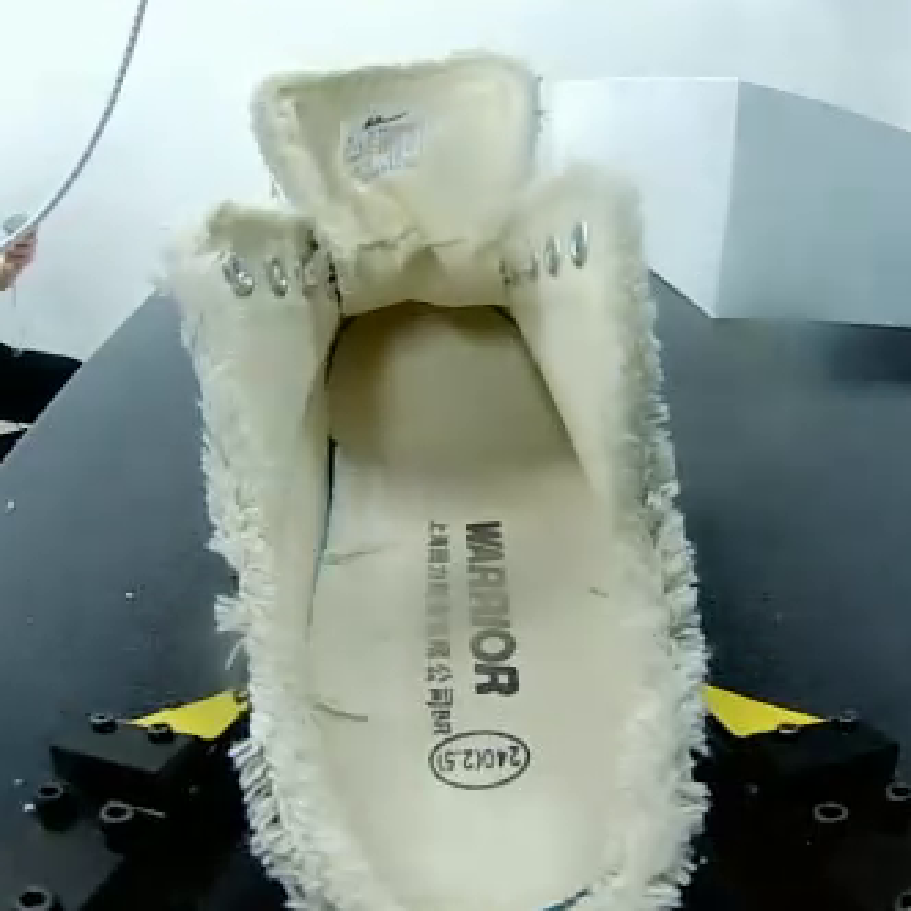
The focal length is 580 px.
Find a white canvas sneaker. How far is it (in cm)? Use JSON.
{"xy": [437, 451], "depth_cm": 15.8}
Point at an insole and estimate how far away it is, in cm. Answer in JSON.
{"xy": [473, 673], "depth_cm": 11.0}
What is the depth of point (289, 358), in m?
0.124
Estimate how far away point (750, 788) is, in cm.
6.8
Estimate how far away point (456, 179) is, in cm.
16.0
